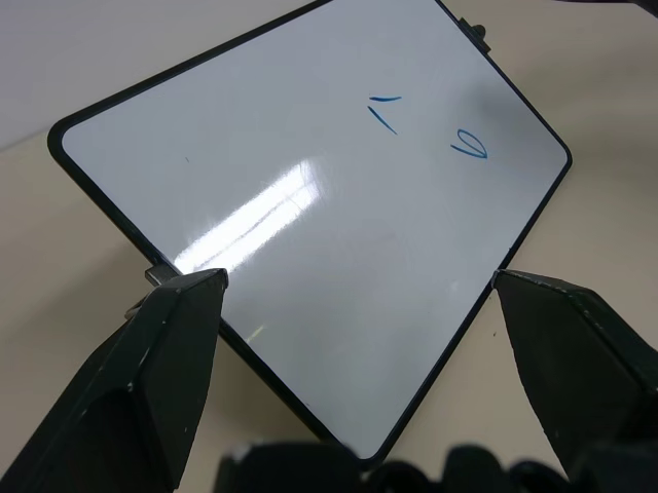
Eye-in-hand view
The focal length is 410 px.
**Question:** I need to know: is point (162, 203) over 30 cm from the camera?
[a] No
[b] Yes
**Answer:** a

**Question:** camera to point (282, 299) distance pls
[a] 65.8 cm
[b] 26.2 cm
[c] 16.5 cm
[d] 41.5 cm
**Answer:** c

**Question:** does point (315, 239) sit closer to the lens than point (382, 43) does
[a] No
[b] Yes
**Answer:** b

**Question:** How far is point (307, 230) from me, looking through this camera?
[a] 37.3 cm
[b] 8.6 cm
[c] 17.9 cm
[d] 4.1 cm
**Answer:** c

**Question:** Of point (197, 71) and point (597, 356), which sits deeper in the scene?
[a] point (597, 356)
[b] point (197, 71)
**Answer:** b

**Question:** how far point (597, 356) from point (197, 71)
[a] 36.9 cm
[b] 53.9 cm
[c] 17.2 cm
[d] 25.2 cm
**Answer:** c

